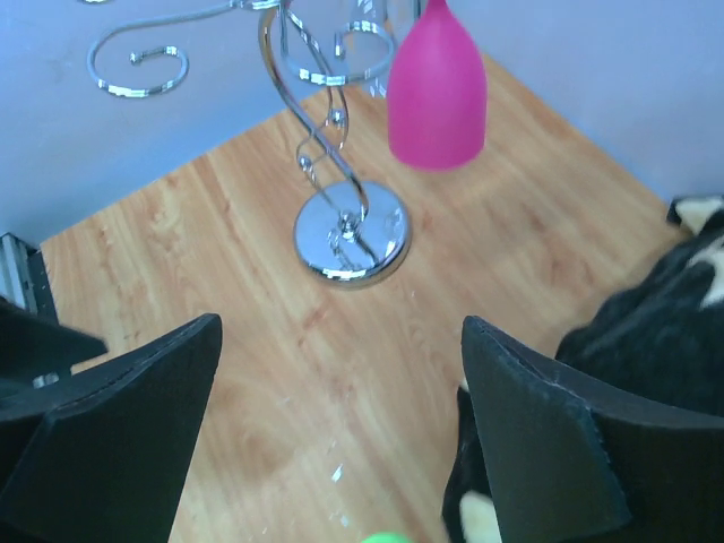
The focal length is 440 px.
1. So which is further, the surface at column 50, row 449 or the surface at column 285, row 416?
surface at column 285, row 416
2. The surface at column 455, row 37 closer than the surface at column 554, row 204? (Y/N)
Y
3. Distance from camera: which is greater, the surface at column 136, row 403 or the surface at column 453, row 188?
surface at column 453, row 188
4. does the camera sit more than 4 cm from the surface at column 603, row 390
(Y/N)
Y
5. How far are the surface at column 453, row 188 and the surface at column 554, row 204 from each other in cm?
12.4
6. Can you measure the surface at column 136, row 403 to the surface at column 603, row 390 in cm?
9.4
